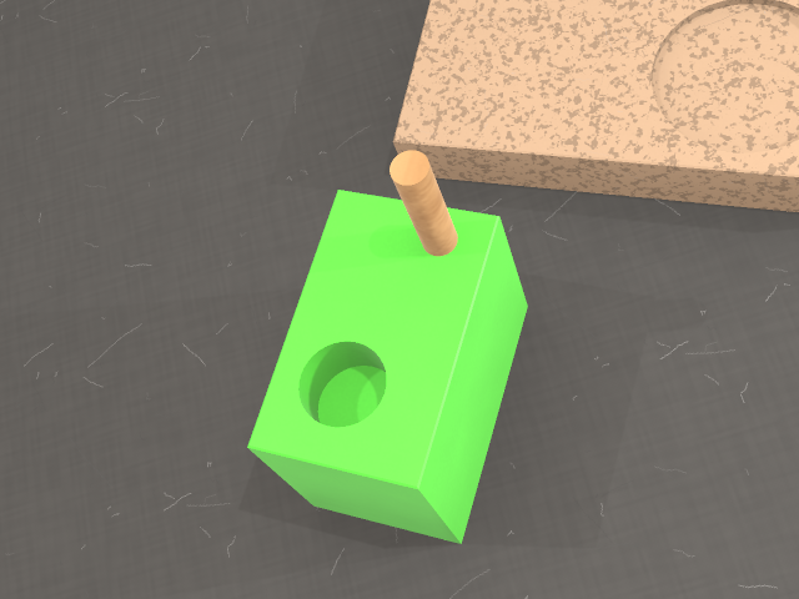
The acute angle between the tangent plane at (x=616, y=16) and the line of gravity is 90°.
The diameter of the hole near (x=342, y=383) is 2.3 cm.
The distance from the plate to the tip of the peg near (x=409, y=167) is 3.7 cm.
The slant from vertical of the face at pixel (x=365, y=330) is 90°.
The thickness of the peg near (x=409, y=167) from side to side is 0.9 cm.
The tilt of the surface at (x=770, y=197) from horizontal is 90°.
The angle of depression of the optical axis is 63°.
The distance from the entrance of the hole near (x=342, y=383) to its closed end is 1.7 cm.
